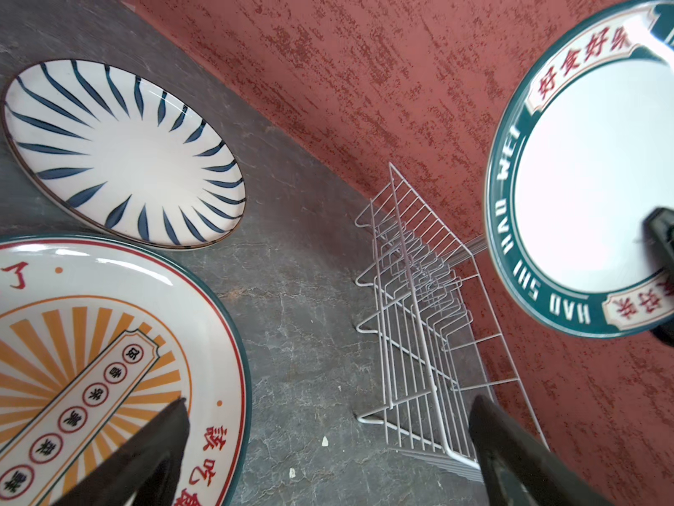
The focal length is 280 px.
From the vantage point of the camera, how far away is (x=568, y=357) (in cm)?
70.4

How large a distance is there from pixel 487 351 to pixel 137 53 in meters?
0.972

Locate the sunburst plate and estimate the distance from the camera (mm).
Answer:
[59,350], 166 mm

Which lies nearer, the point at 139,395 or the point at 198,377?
the point at 139,395

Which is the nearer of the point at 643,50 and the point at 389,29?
the point at 643,50

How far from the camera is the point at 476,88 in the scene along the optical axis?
0.545 m

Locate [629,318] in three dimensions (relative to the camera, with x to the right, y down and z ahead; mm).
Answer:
(190, 40, 191)

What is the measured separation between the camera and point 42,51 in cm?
25.7

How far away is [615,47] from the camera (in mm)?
161

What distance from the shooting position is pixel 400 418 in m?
0.398

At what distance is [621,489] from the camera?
583 mm

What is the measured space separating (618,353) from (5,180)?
1.004 m

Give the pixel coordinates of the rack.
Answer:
(418, 307)

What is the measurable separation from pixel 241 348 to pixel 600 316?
25.7cm

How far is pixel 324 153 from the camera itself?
0.617 metres

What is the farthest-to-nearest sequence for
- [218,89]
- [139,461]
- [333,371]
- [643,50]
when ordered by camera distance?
[218,89] > [333,371] > [643,50] > [139,461]

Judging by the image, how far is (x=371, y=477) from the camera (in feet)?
1.032

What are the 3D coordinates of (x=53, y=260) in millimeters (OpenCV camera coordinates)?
(-179, 4, 174)

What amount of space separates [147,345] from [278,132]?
416 millimetres
